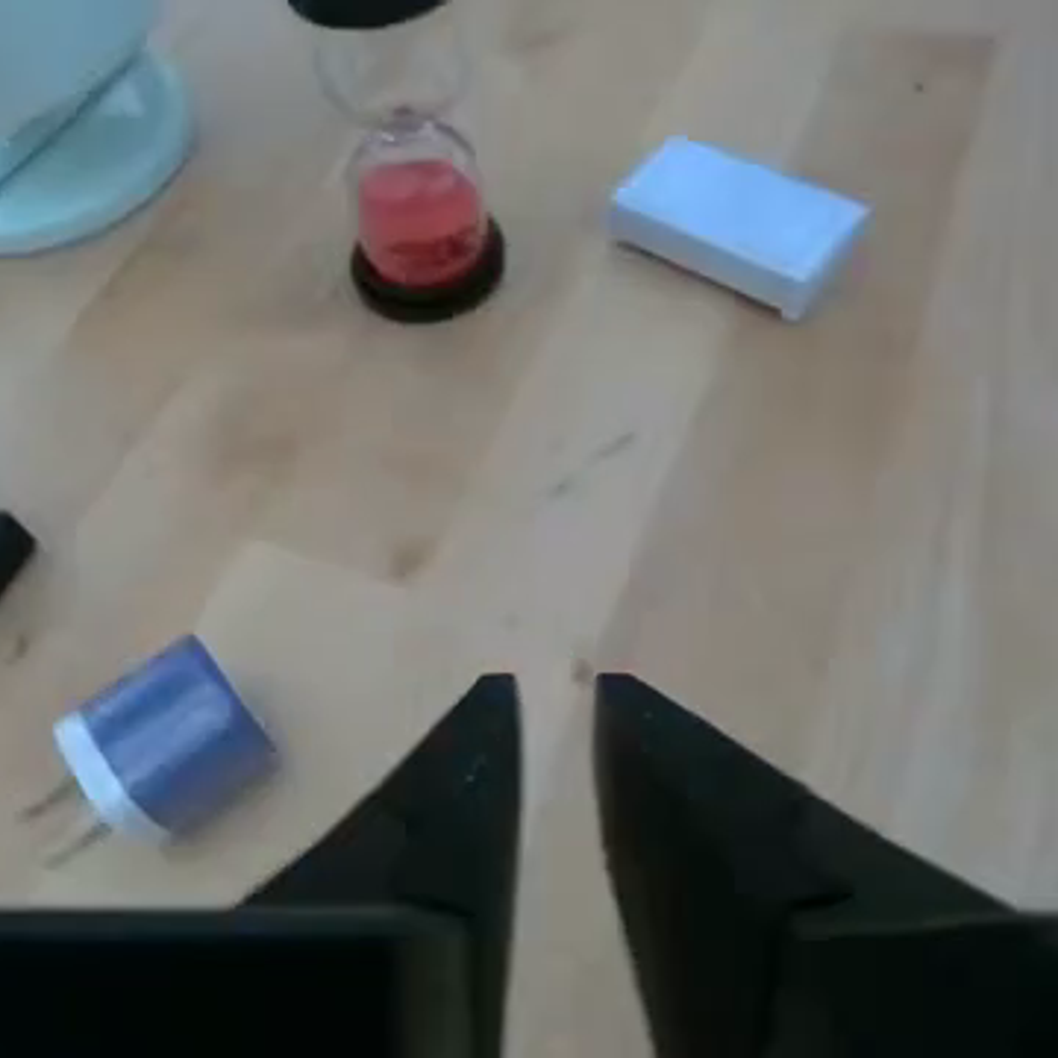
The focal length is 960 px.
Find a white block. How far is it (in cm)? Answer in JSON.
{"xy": [756, 230], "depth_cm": 25.2}
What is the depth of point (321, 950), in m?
0.035
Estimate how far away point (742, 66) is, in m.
0.314
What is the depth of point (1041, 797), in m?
0.185
